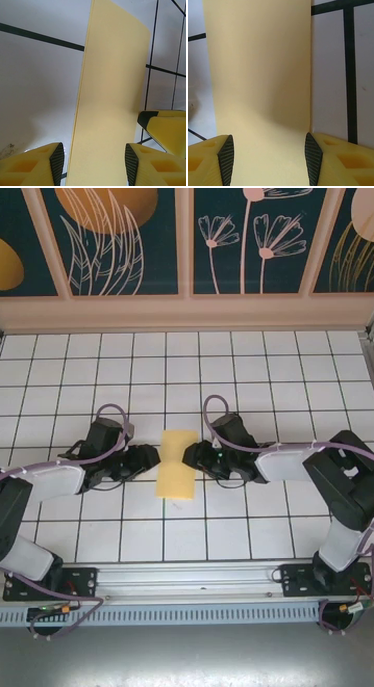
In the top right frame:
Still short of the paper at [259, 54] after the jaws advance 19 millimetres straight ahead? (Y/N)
Y.
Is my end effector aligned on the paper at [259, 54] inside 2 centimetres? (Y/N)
N.
